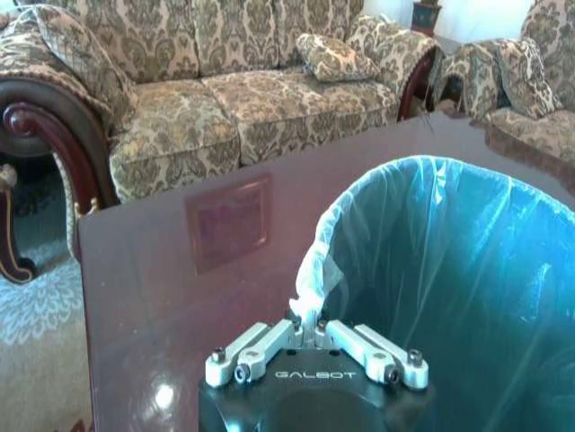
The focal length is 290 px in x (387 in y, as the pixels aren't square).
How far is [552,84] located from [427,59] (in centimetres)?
82.4

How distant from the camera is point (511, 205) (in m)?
0.269

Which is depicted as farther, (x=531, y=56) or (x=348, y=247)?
(x=531, y=56)

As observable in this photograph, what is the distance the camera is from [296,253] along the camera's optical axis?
0.727 metres

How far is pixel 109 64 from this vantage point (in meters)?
1.168

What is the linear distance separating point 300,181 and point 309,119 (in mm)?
623

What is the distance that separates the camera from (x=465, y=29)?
2998mm

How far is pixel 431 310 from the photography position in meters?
0.330

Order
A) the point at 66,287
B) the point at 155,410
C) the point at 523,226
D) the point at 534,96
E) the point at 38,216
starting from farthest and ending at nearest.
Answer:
the point at 534,96
the point at 38,216
the point at 66,287
the point at 155,410
the point at 523,226

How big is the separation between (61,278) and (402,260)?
1.455m

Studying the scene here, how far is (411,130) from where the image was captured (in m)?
1.299

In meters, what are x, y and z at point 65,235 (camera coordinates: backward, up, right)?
(-1.398, -0.056, -1.093)

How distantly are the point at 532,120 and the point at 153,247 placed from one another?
2027 millimetres

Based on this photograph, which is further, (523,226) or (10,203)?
(10,203)

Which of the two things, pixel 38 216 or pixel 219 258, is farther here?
pixel 38 216

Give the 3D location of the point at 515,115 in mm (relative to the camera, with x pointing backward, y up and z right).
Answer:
(-1706, 459, 1314)

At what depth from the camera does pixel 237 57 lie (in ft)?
5.800

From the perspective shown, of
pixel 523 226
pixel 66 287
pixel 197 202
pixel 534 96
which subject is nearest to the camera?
pixel 523 226

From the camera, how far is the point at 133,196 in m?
1.167

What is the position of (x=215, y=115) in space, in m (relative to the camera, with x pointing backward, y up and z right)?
(-1.368, 0.366, -0.359)

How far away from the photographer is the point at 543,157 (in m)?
1.235

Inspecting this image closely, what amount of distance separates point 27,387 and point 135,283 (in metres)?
0.716

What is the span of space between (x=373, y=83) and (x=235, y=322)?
162.8 cm
